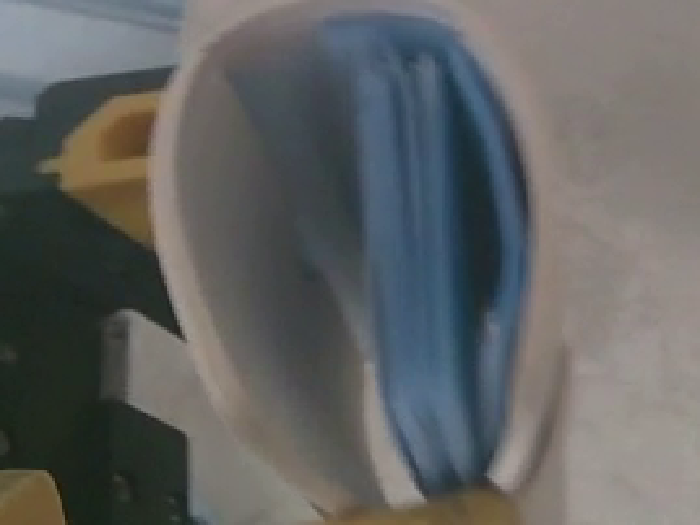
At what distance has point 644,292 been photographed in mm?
310

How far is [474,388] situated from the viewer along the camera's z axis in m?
0.130

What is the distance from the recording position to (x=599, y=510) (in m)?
0.322

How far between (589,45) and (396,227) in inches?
9.03

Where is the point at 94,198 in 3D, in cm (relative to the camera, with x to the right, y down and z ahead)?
(-4.3, -1.1, 18.1)

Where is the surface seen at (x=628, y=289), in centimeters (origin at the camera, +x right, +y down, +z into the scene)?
(8.7, 0.9, 31.5)

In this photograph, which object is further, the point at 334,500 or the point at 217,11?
the point at 217,11

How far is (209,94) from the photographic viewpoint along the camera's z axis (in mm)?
144

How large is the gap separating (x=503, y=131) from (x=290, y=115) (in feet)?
0.124

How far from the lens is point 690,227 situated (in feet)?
0.964

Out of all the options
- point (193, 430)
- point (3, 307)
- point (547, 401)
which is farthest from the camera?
point (193, 430)

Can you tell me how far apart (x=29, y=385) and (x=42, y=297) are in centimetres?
1.8

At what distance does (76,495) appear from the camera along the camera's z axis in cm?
18.9

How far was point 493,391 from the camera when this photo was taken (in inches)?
5.12

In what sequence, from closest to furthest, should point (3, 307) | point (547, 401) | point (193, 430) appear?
point (547, 401) → point (3, 307) → point (193, 430)

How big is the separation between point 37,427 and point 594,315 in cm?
19.3

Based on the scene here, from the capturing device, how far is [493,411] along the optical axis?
13.1 cm

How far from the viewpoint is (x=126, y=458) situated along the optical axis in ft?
0.664

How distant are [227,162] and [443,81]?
0.033 metres

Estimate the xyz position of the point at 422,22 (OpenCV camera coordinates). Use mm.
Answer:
(10, -34, 142)

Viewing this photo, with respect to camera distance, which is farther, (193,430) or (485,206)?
(193,430)

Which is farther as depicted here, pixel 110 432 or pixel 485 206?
pixel 110 432

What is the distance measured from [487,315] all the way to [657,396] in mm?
191
